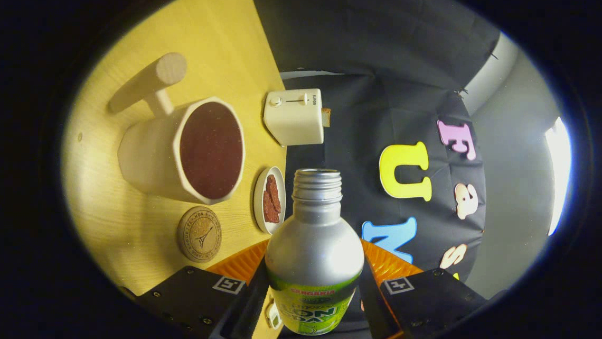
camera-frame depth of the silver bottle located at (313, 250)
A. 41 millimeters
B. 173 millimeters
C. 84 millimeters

C. 84 millimeters

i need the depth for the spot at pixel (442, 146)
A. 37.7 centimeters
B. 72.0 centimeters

B. 72.0 centimeters

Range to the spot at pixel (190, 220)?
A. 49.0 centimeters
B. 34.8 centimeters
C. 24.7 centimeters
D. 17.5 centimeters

D. 17.5 centimeters

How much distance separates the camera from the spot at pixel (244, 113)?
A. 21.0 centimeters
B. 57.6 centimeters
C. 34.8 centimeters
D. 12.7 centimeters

C. 34.8 centimeters

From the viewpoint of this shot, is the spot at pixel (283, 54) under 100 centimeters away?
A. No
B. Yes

B. Yes

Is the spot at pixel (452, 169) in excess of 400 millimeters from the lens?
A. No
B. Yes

B. Yes

